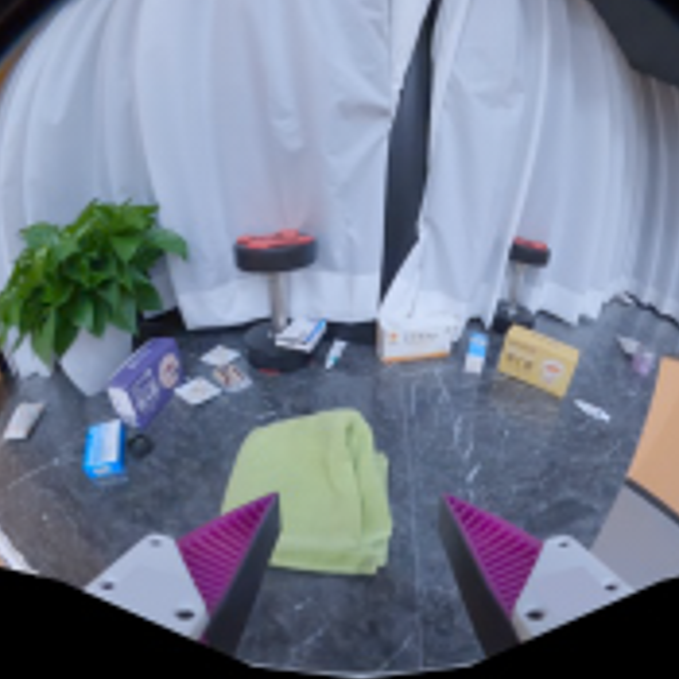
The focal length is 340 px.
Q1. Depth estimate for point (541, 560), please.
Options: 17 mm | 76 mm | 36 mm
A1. 76 mm

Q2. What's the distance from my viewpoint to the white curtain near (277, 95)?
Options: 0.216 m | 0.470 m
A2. 0.470 m

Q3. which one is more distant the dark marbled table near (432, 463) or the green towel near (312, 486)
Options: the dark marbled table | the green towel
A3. the dark marbled table

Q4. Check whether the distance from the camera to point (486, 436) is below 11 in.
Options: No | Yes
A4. No

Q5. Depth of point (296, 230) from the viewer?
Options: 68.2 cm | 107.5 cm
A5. 68.2 cm

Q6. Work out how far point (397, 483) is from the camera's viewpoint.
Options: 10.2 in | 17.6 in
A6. 17.6 in

